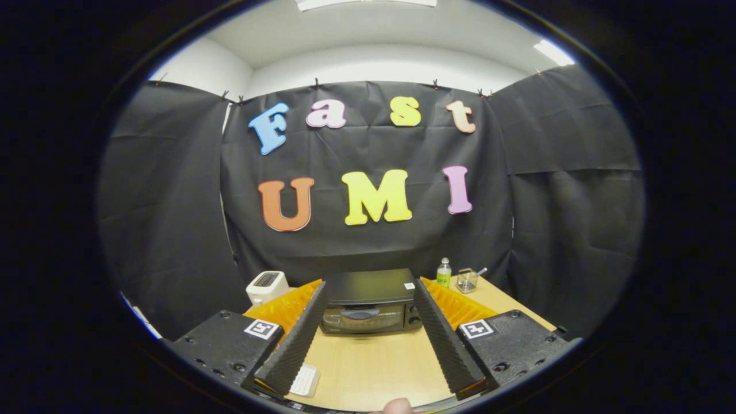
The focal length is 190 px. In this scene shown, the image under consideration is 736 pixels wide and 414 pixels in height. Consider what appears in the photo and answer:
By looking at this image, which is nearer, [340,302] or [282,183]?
[340,302]

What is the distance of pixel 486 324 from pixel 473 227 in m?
1.115

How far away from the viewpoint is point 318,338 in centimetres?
48.5

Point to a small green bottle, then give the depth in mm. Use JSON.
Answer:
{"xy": [443, 272], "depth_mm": 688}

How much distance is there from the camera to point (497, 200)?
39.95 inches

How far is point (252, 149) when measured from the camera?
0.935 m

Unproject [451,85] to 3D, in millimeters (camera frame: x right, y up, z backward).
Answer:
(617, 1166, -1038)

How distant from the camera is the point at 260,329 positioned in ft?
0.193

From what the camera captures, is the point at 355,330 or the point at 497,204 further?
the point at 497,204

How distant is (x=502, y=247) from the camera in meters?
1.013

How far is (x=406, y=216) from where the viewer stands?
100.5cm

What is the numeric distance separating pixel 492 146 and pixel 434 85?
2.250ft

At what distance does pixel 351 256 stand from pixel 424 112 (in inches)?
43.65

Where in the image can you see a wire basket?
(467, 280)

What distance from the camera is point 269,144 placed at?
37.37 inches

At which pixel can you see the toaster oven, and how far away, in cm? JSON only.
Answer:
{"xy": [369, 303], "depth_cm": 45.7}

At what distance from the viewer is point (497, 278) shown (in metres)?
1.022

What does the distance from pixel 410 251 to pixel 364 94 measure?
116.2cm

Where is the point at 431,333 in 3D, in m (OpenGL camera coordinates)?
(0.036, -0.083, -0.089)

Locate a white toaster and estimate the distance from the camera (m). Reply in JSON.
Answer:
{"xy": [267, 286], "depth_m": 0.587}

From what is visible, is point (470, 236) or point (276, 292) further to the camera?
point (470, 236)
